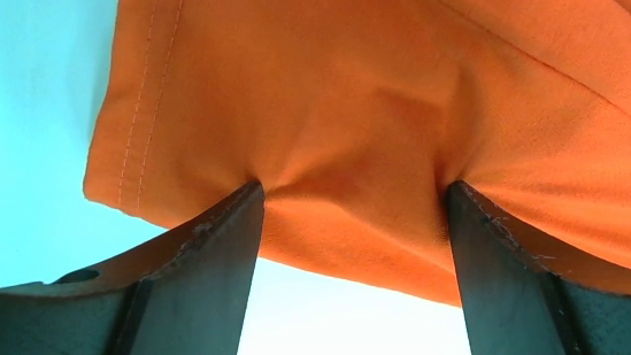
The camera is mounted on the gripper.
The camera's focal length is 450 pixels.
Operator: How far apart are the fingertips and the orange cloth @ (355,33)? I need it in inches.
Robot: roughly 2.1in
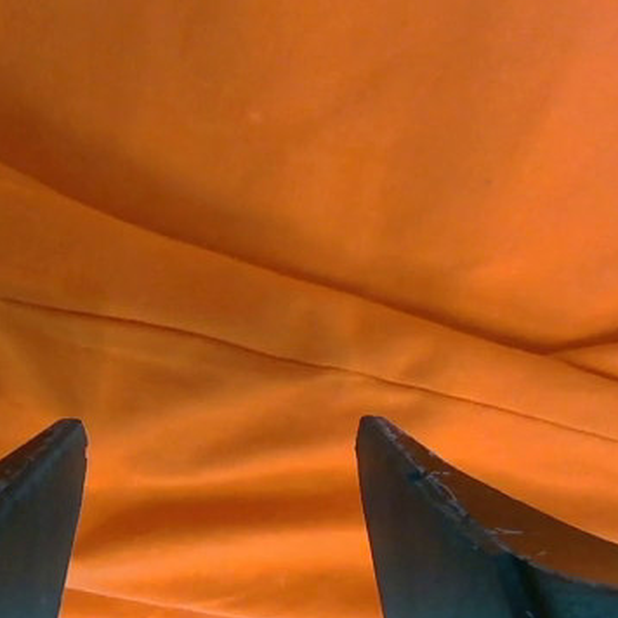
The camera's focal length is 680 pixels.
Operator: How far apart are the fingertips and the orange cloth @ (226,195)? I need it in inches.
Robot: roughly 2.0in
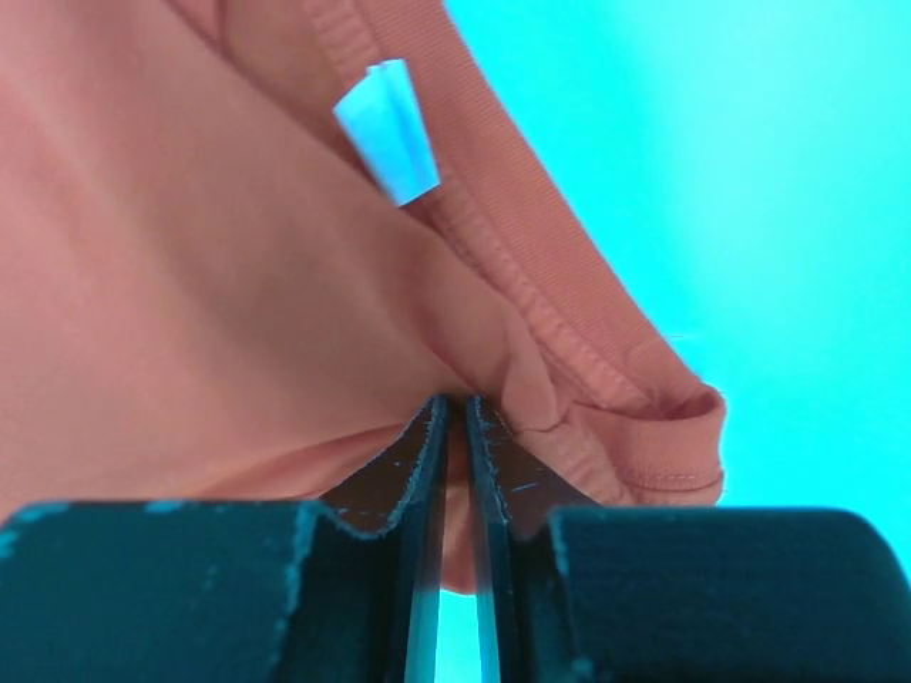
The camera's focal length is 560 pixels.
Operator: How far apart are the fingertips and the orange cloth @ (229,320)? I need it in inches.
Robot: roughly 2.5in
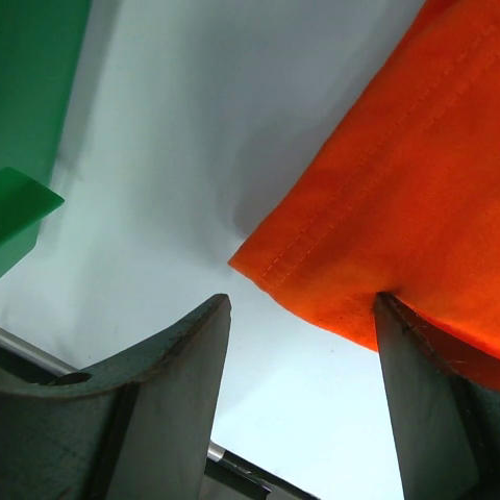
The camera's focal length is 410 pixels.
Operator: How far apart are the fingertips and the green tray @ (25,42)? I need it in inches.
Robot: roughly 4.1in
